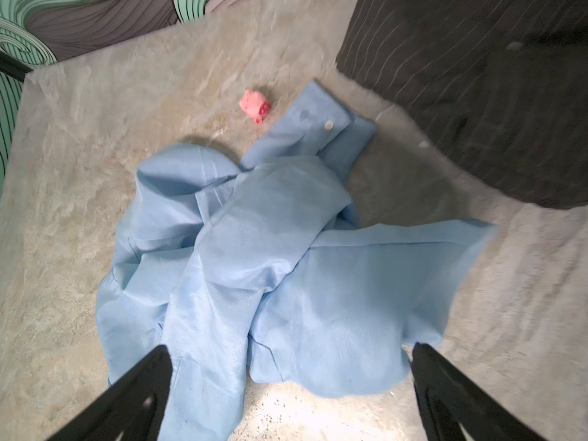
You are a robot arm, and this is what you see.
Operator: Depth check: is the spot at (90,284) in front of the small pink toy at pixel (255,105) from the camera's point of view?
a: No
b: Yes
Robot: a
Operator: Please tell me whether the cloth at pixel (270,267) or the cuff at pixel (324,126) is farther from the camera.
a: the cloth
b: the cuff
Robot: b
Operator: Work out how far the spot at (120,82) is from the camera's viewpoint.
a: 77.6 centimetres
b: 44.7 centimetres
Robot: b
